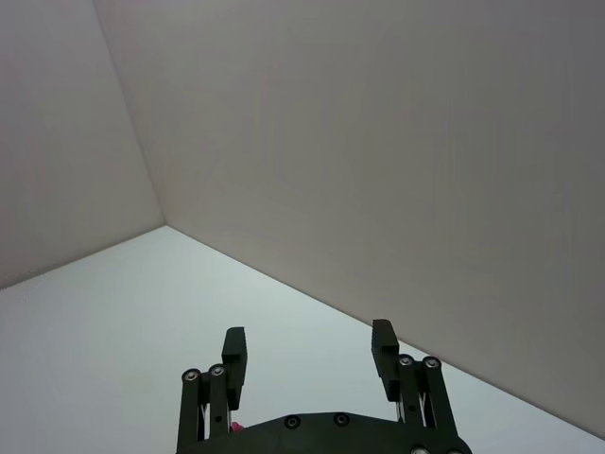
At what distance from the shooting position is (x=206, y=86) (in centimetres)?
56.4

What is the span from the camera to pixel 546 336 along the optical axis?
0.319 metres

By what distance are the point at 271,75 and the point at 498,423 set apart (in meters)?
0.440

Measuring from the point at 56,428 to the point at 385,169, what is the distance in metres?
0.464

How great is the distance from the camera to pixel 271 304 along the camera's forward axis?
21.95 inches

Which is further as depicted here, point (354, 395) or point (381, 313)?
point (381, 313)

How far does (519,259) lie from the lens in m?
0.309

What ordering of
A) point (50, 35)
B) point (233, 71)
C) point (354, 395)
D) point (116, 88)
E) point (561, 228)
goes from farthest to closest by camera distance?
point (116, 88) > point (50, 35) > point (233, 71) > point (354, 395) > point (561, 228)

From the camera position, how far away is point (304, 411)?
0.389 meters

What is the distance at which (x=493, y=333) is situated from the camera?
14.12 inches

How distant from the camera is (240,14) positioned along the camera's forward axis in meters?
0.443

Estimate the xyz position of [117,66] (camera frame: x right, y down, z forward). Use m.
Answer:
(-0.400, -0.351, 0.807)

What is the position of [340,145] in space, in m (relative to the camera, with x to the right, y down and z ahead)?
(0.044, -0.090, 0.411)

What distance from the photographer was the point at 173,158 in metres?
0.778

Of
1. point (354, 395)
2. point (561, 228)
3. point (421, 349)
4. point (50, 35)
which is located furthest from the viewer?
point (50, 35)

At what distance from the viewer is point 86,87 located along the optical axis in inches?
30.85

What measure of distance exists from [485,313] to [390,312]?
0.124 m

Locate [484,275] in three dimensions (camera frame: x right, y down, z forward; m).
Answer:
(0.169, 0.045, 0.341)

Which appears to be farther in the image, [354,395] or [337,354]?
[337,354]

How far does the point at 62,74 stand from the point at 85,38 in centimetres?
8.8

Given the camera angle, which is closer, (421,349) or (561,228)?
(561,228)

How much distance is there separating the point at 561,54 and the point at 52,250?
939mm

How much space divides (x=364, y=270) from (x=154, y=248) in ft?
1.615
